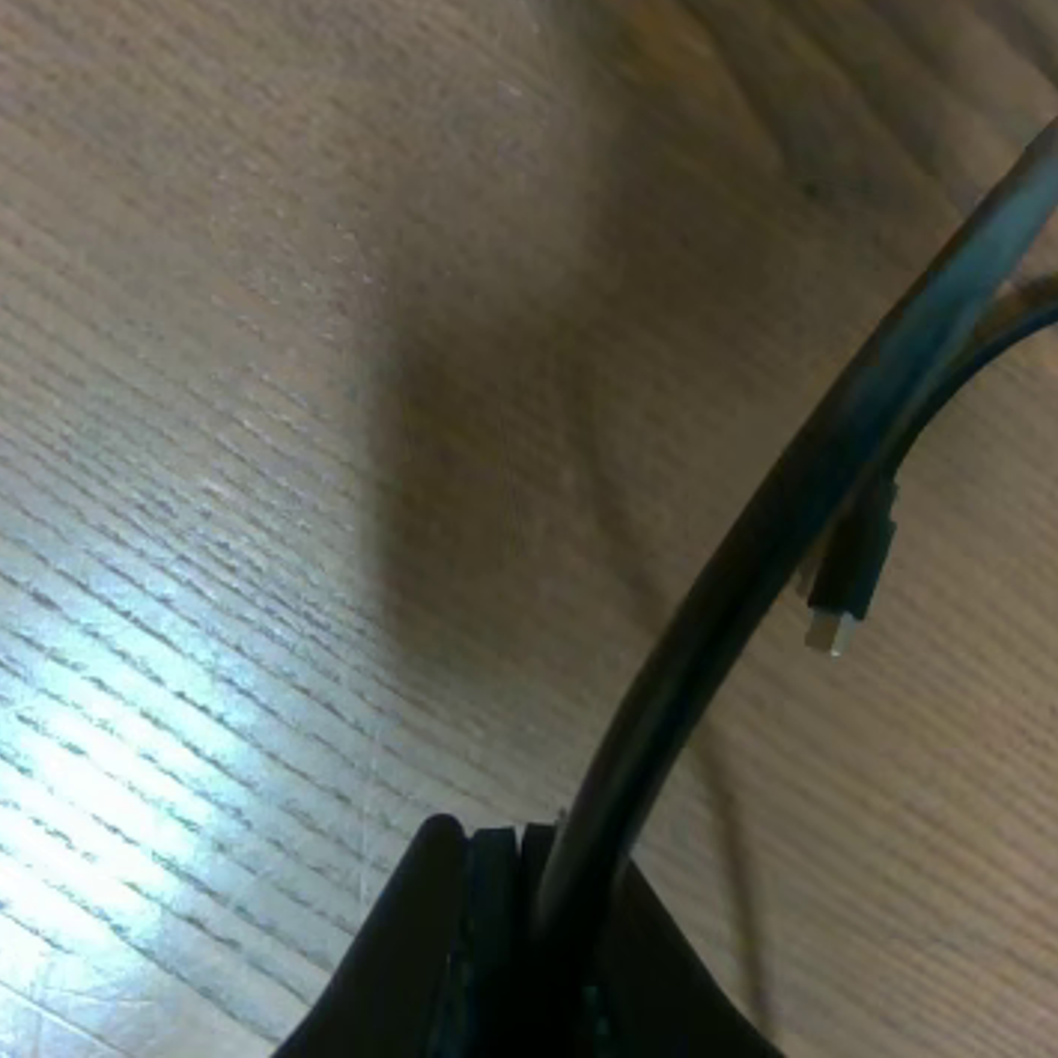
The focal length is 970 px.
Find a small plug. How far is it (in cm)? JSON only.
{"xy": [865, 531], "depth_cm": 17.5}
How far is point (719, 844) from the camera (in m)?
0.179
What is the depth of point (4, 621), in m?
0.159
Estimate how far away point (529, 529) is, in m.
0.168
